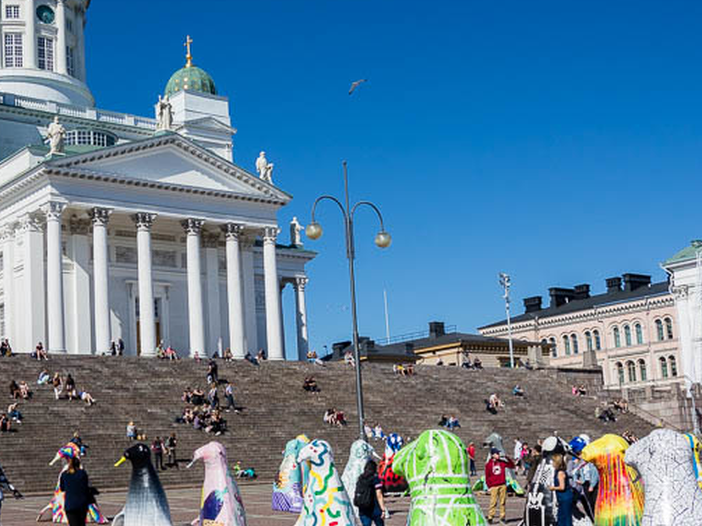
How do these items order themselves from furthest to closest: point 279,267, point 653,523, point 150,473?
point 279,267 > point 150,473 > point 653,523

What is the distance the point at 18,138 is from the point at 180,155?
12120mm

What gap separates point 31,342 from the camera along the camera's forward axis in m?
52.4

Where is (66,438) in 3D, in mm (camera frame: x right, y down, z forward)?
(-9361, 5776, 34279)

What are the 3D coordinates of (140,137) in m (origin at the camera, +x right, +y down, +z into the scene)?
(-13.29, -7.91, 66.93)

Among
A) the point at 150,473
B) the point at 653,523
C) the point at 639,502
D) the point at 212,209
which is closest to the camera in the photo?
the point at 653,523

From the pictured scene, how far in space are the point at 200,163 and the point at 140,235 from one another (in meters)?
5.73

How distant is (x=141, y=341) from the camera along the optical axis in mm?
53123

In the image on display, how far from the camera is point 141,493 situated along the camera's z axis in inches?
758

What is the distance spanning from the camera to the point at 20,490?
30.2 metres

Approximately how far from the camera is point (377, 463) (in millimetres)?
14658

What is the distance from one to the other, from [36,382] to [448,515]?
3529cm

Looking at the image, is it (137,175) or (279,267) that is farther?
(279,267)

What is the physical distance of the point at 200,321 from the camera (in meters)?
56.9

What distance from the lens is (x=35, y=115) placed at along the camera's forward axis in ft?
211

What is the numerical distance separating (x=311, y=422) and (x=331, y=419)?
775mm

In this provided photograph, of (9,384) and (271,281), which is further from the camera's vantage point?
(271,281)

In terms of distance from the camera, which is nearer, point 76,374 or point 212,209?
point 76,374

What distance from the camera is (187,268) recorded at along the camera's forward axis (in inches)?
2370

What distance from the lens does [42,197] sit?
53.1m

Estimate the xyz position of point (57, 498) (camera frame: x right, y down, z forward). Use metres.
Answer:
(-5.84, 4.70, 20.71)

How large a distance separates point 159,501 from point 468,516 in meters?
13.2

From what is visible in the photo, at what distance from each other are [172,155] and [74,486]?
143ft
